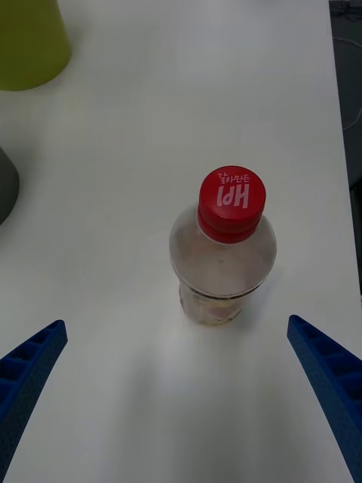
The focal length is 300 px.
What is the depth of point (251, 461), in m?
0.27
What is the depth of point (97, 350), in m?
0.31
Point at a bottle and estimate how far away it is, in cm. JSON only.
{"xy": [216, 255], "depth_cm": 16.5}
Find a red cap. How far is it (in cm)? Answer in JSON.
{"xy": [226, 204], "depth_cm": 13.2}
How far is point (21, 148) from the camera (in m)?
0.42
